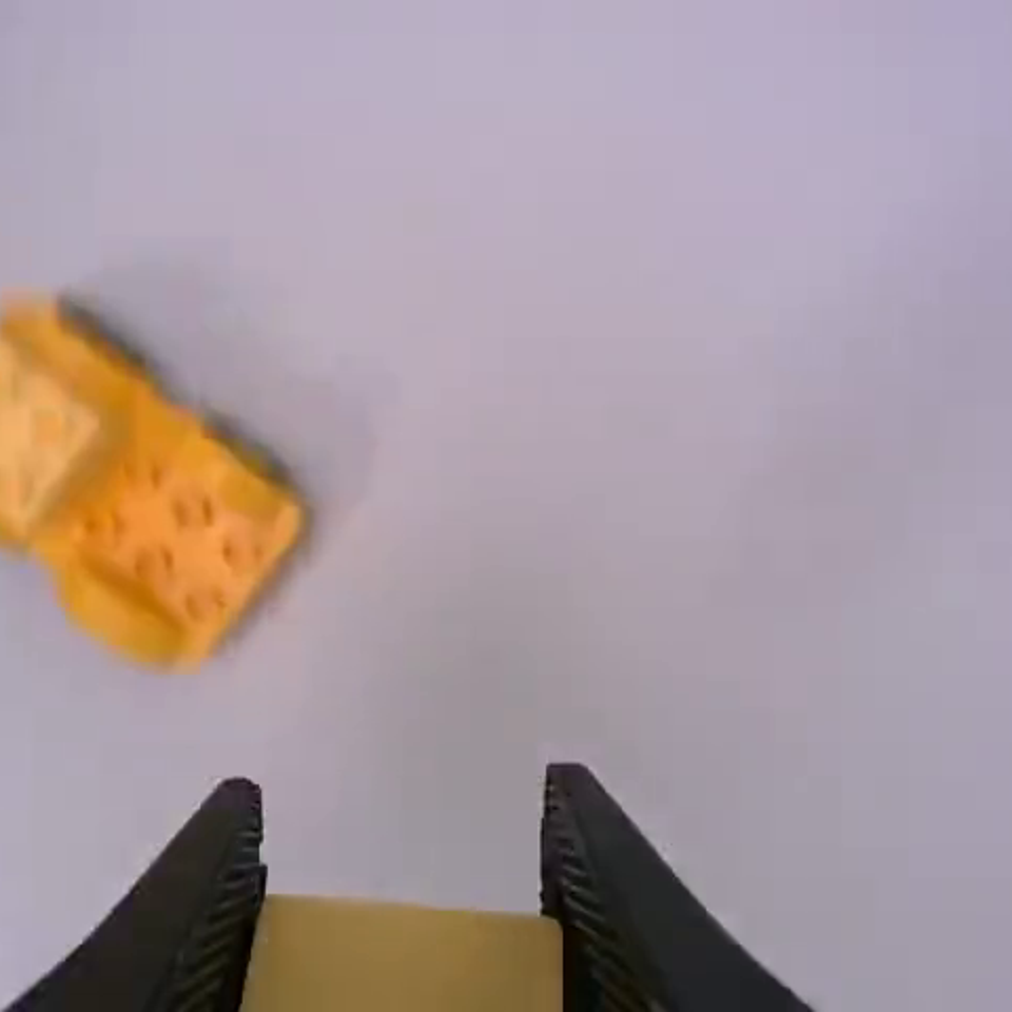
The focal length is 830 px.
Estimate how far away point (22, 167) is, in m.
0.227
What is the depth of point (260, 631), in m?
0.221
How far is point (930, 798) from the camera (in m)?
0.210
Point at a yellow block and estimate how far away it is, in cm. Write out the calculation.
Position in the image: (325, 954)
Endpoints: (254, 954), (559, 954)
Apparent span = 559 − 254 = 305 px
Actual span ≈ 2.9 cm
Distance = focal length × actual span ÷ apparent span = 830 × 2.9 ÷ 305 = 7.9 cm
